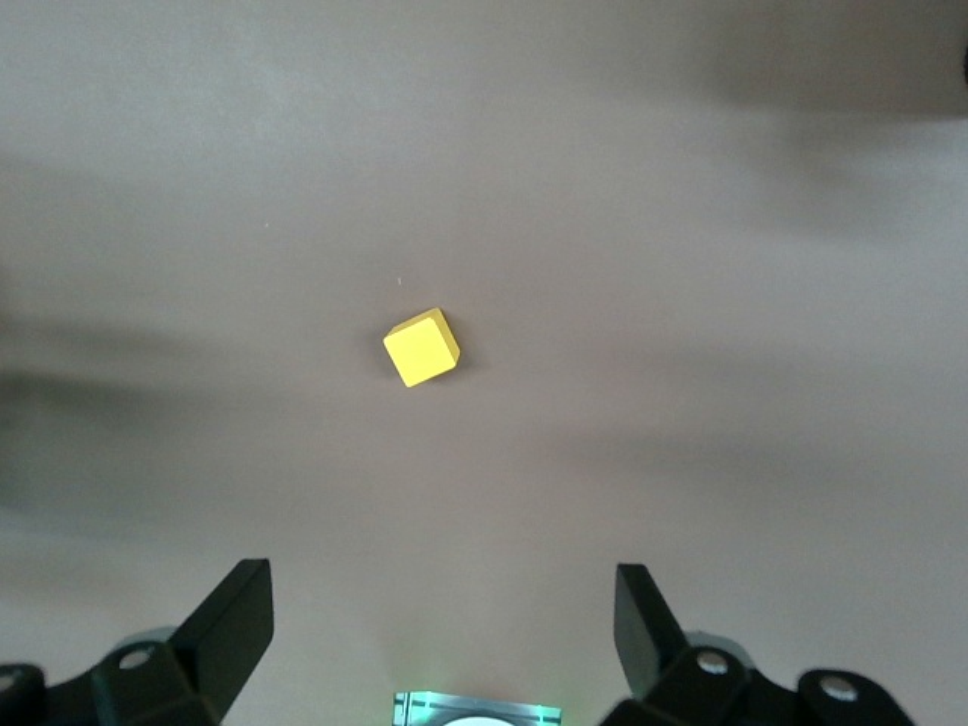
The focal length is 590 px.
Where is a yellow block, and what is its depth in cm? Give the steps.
Location: (421, 347)
Edges: (393, 362), (451, 333)
Apparent size = √((451 - 393)² + (362 - 333)²) = 65 px
True size ≈ 5.7 cm
Depth = focal length × true size / apparent size = 590 × 5.7 / 65 = 51.7 cm
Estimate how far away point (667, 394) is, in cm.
56.7
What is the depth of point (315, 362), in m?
0.57
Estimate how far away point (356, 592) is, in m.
0.64
